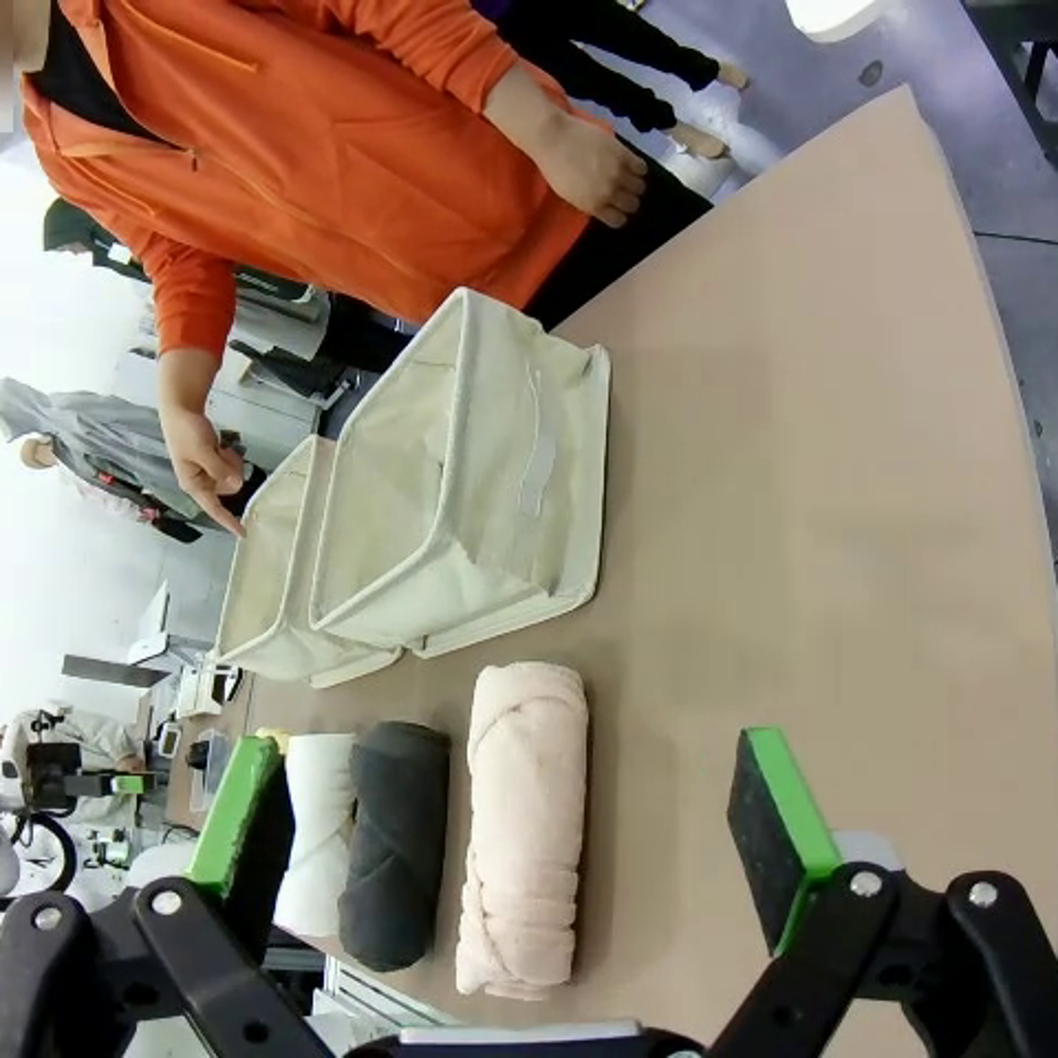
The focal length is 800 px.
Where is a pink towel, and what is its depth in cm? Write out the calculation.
Location: (525, 827)
Edges: (469, 827), (582, 833)
Size in the image = sqrt((582 - 469)^2 + (833 - 827)^2) = 113 px
Actual size: about 7.2 cm
Distance from the camera = focal length * actual size / size in the image = 800 * 7.2 / 113 = 51.0 cm
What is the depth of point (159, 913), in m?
0.085
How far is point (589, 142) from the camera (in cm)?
63.0
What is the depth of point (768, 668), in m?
0.415
